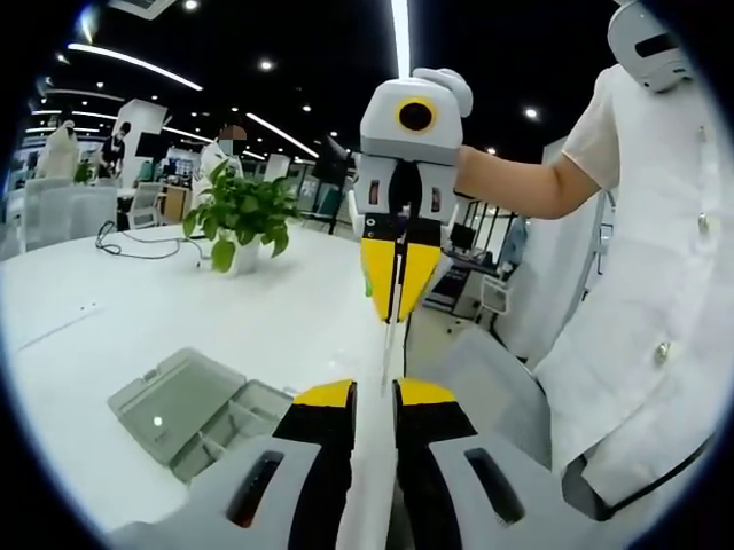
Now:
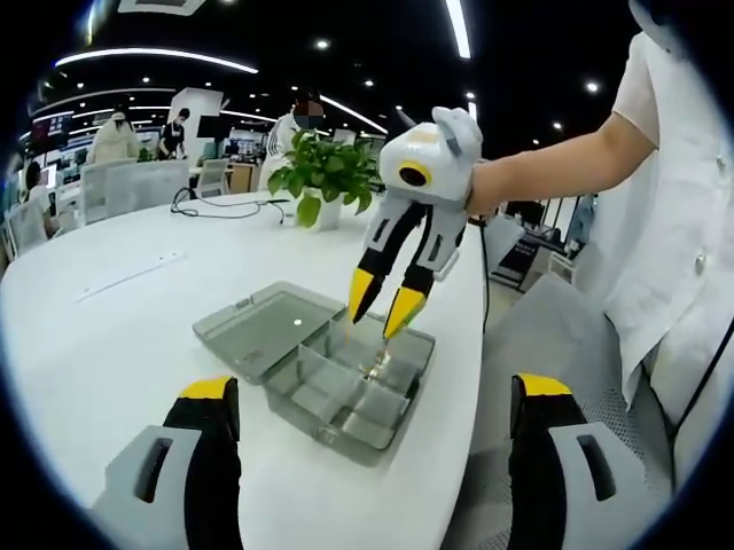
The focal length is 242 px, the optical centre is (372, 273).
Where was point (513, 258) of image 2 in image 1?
[444, 284]
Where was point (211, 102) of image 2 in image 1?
[154, 118]
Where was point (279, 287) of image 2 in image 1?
[185, 354]
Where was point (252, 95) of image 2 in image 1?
[194, 114]
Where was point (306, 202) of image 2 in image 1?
[220, 246]
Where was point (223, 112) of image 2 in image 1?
[164, 129]
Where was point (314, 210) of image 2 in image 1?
[228, 254]
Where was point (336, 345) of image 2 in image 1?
[241, 421]
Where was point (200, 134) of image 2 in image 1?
[138, 152]
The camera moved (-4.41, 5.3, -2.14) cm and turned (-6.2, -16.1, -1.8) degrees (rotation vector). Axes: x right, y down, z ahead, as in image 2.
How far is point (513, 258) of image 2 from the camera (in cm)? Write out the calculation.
In image 1: (444, 284)
Lens distortion: too large to triangulate
Estimated depth ~ 267.5 cm
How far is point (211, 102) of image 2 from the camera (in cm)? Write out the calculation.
In image 1: (154, 118)
Lens distortion: too large to triangulate
Estimated depth ~ 315.0 cm
